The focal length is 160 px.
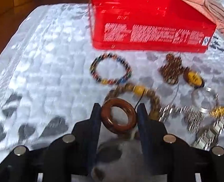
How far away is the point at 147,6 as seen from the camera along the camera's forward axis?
1.422ft

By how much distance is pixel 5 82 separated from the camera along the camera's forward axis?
0.192 m

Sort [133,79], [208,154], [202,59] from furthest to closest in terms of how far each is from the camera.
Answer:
[202,59] → [133,79] → [208,154]

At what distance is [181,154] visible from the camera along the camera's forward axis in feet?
0.216

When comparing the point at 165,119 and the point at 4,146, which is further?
the point at 165,119

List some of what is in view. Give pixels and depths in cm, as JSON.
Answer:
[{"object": "silvery bedspread", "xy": [33, 54], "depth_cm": 23.9}, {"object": "red box", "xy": [152, 22], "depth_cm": 24.0}]

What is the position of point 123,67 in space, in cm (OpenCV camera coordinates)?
(1.7, -3.5, 24.3)

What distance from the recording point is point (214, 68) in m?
0.274

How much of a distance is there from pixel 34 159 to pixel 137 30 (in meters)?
0.235

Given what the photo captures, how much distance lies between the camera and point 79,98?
0.194 meters

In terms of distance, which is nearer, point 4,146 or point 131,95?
point 4,146

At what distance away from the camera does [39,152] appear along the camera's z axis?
0.075 m

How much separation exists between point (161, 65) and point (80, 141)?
0.212m

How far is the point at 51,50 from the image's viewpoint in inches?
9.93

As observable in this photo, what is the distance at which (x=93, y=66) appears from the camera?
230 mm

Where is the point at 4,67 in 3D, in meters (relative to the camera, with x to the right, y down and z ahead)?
(-0.165, -0.030, 0.210)

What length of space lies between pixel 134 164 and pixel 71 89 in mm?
117

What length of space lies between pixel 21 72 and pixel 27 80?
2.2 cm
